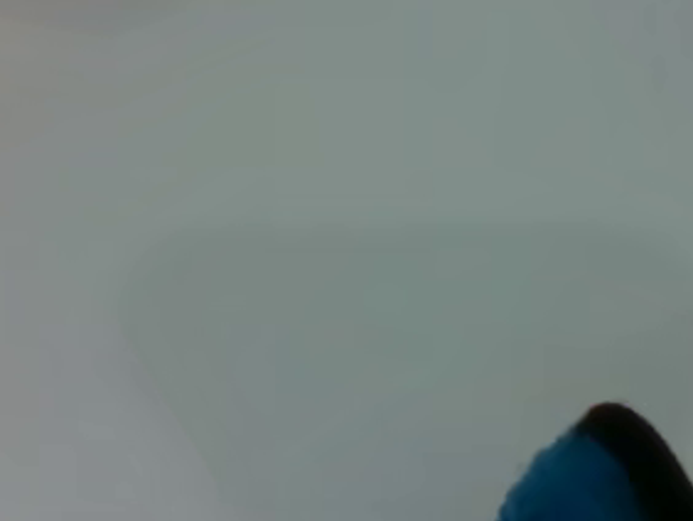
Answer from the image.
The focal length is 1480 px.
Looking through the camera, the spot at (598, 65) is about 28 centimeters away.
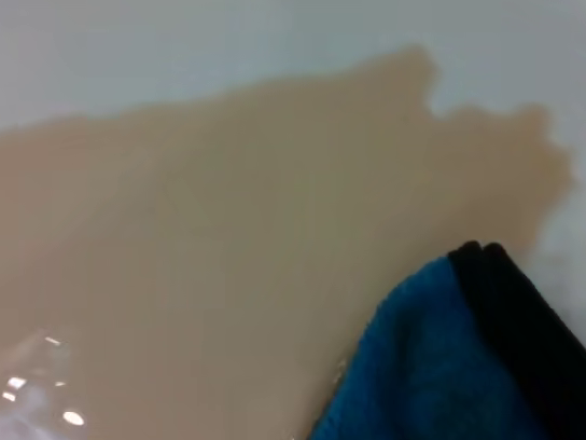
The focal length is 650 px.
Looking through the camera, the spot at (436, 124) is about 21 centimeters away.
